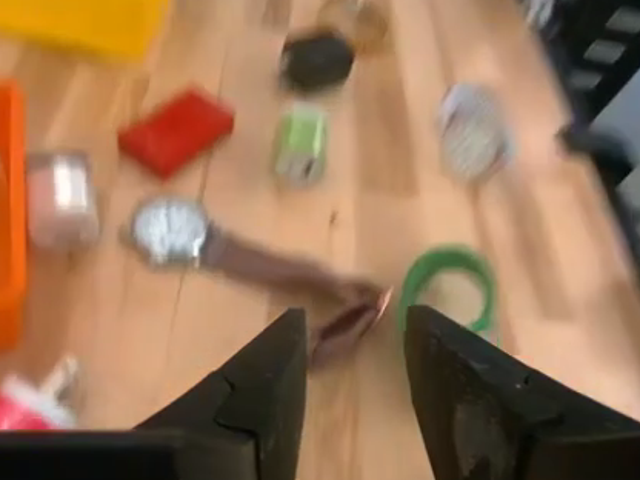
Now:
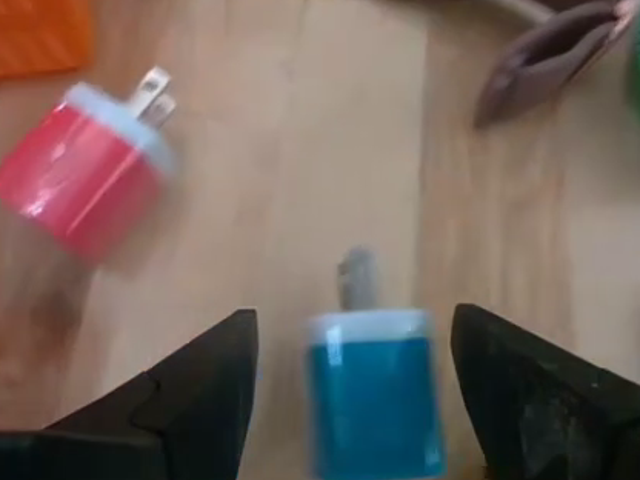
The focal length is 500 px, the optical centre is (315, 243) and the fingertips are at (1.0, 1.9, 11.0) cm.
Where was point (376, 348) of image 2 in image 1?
out of view
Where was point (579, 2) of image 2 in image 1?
[360, 291]
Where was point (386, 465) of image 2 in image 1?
out of view
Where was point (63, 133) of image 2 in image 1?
[5, 415]
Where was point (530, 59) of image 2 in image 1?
[324, 334]
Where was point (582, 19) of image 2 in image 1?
[358, 307]
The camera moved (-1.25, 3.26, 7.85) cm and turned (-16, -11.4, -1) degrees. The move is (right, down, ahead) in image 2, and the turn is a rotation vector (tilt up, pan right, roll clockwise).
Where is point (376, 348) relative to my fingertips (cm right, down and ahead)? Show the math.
Match in image 1: out of view, so can't triangulate
Estimated depth ≈ 10.2 cm
Right of the camera = (x - centre x) × depth / focal length = (376 - 315) × 10.2 / 500 = 1.2 cm
Down from the camera = (y - centre y) × depth / focal length = (348 - 243) × 10.2 / 500 = 2.1 cm
From the fingertips = (right, down, depth) - fingertips = (1.2, 2.1, 10.2) - (1.0, 1.9, 11.0) = (0.2, 0.2, -0.8) cm
Is that point where the fingertips would close? yes
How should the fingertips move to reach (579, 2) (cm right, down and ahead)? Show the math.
Match in image 1: (360, 291)
Lens distortion: small
With the camera's turn undone = (360, 291) rotated by (16, 11.4, 1) degrees = (466, 151)
Shift in y = 151 - 2 = 149 px
Pixels from centre = 151 - 243 = -92 px
Depth = (focal length × move down - pixels from centre × move ahead) / shift = (500 × 3.26 - (-92) × 7.85) / 149 = (1630 - (-722.2)) / 149 = 2352.2 / 149 = 15.8 cm
Right of the camera = (x - centre x) × depth / focal length = (579 - 315) × 15.8 / 500 = 8.3 cm
Down from the camera = (y - centre y) × depth / focal length = (2 - 243) × 15.8 / 500 = -7.6 cm
From the fingertips = (right, down, depth) - fingertips = (8.3, -7.6, 15.8) - (1.0, 1.9, 11.0) = (7.3, -9.5, 4.8) cm
Is that point where the fingertips would close? no
